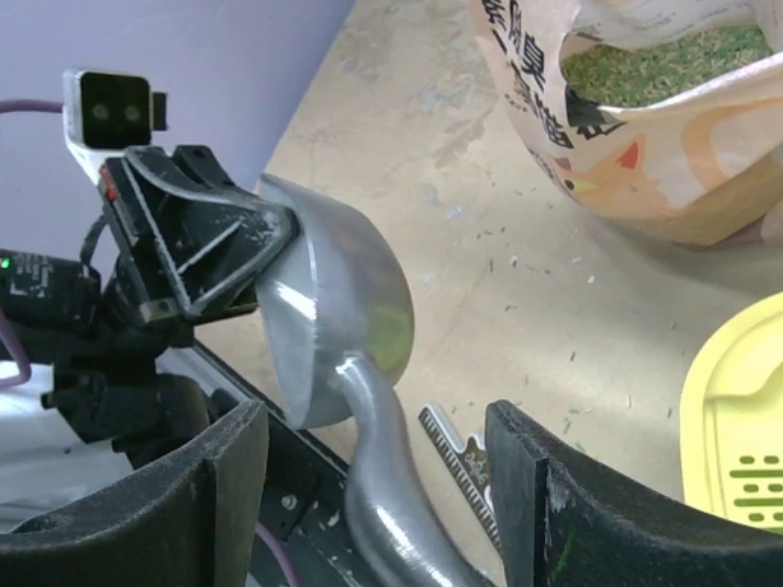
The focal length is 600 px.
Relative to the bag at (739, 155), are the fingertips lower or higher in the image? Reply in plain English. The fingertips are lower in the image.
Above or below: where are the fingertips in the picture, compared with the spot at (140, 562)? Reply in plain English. The fingertips appear above the spot at (140, 562) in the picture.
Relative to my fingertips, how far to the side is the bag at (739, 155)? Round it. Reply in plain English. The off-center distance of the bag from the gripper centerline is 7 in to the right.
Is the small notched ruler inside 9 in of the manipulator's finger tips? No.
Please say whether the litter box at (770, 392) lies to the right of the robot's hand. Yes.
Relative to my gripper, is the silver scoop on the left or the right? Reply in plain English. With respect to the fingers, the silver scoop is located on the left.
